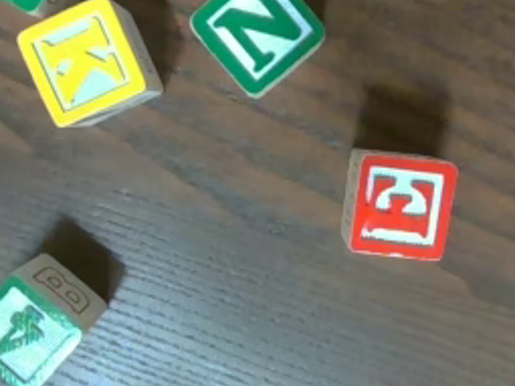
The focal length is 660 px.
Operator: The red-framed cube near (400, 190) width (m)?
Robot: 0.031 meters
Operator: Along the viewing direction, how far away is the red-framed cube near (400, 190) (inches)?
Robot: 7.8 inches
